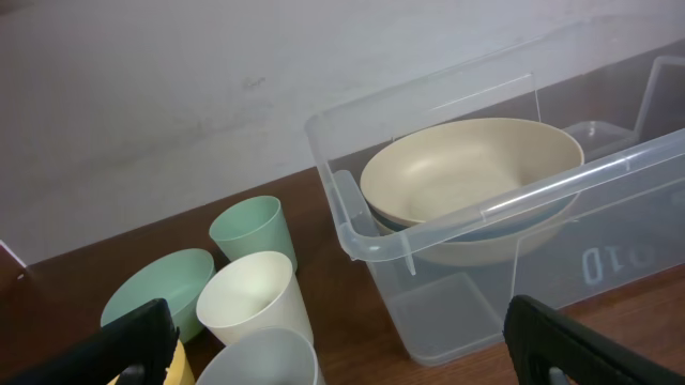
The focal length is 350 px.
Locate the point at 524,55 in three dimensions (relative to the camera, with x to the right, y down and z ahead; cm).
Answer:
(21.6, -16.5, 41.0)

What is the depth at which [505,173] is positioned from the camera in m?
0.392

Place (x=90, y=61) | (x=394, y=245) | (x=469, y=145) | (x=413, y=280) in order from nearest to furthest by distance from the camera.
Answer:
1. (x=394, y=245)
2. (x=413, y=280)
3. (x=469, y=145)
4. (x=90, y=61)

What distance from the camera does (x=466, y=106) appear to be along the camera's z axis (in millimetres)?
428

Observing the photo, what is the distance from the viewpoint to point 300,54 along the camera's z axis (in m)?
0.552

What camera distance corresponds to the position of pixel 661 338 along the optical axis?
0.226 m

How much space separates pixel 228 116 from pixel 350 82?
0.210 meters

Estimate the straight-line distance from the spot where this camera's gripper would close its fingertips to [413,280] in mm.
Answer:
122

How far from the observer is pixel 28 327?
1.497 feet

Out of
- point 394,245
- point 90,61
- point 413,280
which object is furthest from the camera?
point 90,61

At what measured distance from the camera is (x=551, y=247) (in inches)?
8.70

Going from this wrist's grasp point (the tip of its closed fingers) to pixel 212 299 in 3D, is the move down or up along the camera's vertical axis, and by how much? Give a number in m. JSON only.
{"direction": "down", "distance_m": 0.050}

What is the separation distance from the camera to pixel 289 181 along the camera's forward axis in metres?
0.605

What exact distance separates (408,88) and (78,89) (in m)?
0.498

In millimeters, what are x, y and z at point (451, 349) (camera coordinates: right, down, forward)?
(79, 115, 255)

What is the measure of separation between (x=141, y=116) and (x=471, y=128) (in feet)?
1.642

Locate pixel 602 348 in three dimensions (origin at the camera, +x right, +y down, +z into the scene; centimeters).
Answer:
(4.9, 2.9, 6.5)

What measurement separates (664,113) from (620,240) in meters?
0.242

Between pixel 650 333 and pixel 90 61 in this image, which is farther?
pixel 90 61

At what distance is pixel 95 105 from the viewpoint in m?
0.540

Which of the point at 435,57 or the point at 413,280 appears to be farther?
the point at 435,57

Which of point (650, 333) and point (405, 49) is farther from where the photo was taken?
point (405, 49)

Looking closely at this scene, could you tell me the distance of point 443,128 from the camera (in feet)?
1.387

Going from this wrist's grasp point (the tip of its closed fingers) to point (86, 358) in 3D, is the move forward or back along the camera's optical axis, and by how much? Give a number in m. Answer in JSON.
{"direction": "back", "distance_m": 0.031}

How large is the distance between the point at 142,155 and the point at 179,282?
0.276 m

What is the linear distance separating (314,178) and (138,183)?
0.306 m

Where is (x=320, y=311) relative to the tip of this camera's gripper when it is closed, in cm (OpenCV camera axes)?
(-2.1, 8.0, 23.8)
